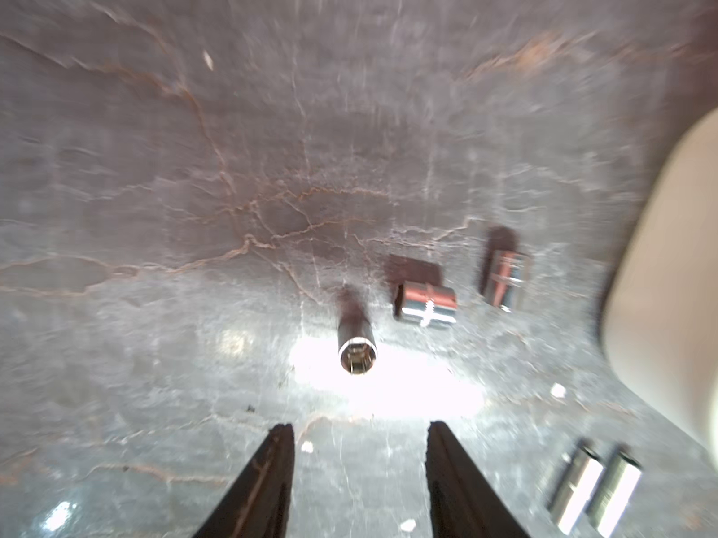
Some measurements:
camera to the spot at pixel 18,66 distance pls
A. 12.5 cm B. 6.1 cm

A

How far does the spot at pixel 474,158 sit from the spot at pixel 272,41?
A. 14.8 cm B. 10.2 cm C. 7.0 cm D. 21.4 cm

B

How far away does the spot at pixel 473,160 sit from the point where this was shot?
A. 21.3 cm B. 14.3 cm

B

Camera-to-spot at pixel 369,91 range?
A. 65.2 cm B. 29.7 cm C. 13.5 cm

C

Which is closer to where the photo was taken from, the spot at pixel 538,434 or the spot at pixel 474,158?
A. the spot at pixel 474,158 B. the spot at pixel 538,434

A

